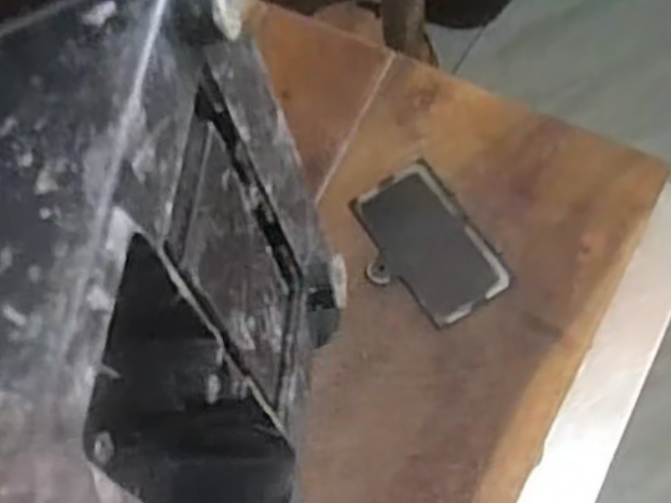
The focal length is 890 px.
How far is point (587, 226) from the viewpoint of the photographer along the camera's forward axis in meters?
0.583

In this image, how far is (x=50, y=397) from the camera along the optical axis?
0.524 feet

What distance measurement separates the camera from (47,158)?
191 mm

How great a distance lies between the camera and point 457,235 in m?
0.590

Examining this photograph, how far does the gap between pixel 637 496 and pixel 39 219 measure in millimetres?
1200

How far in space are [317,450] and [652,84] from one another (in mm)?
1284

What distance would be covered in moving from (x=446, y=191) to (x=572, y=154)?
92mm

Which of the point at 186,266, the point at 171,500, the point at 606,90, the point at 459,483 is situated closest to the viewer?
the point at 186,266

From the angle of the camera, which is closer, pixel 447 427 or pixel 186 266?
pixel 186 266

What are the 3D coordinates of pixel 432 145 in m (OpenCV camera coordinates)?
(0.069, -0.073, 0.622)

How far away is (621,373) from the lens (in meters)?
0.573

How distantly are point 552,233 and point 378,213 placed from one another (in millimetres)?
117

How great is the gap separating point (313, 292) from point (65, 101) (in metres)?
0.152

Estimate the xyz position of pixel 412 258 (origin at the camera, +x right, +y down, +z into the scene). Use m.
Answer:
(0.052, 0.006, 0.589)

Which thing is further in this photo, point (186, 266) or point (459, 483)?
point (459, 483)

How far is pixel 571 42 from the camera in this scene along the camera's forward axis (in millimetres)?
1649

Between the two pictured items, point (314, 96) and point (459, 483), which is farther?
point (314, 96)

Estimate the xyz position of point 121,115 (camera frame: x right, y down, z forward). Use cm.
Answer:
(-4.5, -2.8, 19.5)

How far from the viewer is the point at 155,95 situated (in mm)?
208

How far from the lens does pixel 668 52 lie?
1.625m

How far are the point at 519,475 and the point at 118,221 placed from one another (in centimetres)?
39.7

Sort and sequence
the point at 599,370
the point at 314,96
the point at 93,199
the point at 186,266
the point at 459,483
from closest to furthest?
1. the point at 93,199
2. the point at 186,266
3. the point at 459,483
4. the point at 599,370
5. the point at 314,96

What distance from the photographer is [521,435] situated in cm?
53.2
